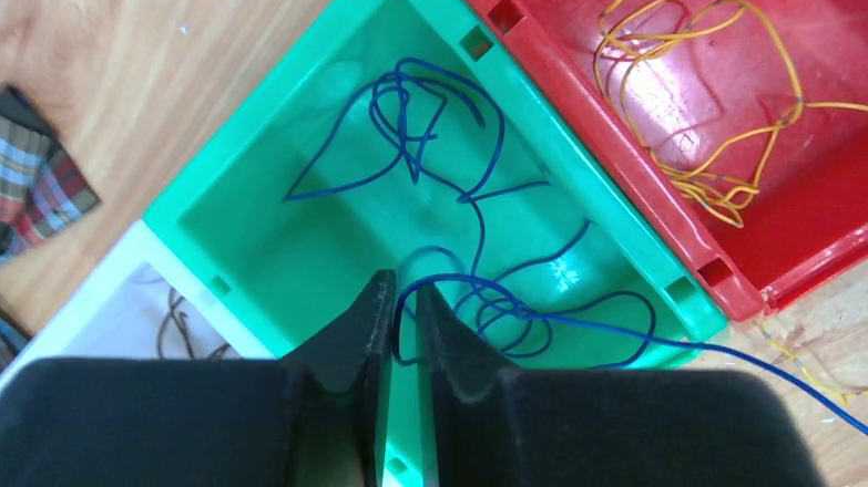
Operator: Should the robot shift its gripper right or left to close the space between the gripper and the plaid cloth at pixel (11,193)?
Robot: Left
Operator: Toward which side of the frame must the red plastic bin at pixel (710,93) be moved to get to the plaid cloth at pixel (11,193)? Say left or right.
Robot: Left
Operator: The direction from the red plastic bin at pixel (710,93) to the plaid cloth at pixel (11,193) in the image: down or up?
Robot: Down
